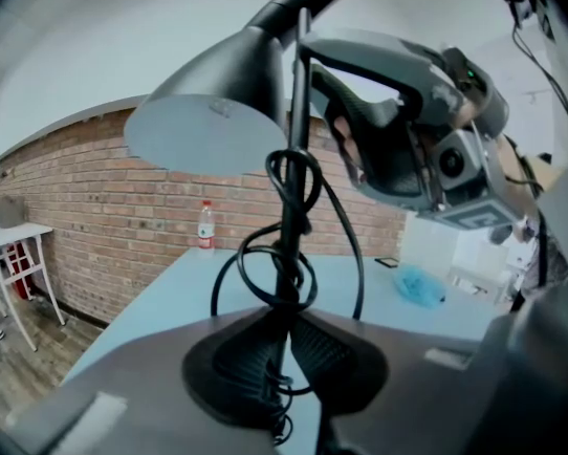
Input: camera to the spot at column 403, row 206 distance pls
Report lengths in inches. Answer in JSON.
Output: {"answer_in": 4.7}
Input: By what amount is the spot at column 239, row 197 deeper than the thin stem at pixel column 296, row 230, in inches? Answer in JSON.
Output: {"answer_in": 23.7}
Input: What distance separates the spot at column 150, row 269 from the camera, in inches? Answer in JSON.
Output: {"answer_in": 26.2}
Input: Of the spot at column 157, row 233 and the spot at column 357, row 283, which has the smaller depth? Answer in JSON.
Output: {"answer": "spot at column 357, row 283"}
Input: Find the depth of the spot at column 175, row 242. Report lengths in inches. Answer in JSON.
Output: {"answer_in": 26.5}
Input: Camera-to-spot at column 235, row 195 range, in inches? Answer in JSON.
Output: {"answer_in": 27.2}
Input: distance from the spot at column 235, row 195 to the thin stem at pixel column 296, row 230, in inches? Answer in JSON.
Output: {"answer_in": 25.8}
